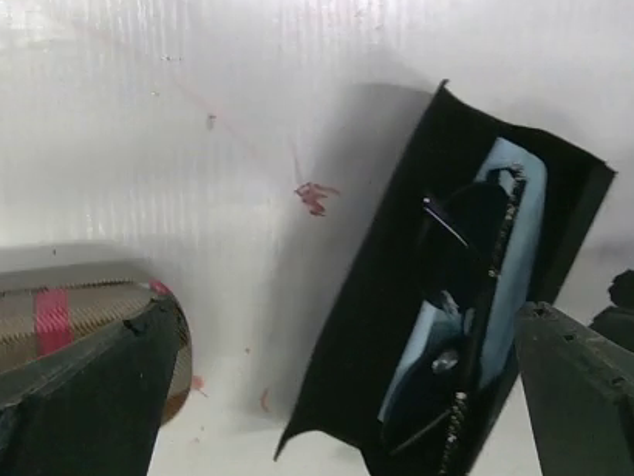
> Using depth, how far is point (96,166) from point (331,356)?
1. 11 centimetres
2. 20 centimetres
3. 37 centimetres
1
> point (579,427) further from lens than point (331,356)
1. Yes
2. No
2
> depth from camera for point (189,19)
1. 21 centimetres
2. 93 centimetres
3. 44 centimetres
1
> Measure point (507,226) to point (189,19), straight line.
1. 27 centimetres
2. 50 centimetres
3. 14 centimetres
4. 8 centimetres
3
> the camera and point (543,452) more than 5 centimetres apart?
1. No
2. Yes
2
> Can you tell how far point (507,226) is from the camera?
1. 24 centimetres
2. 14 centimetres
1
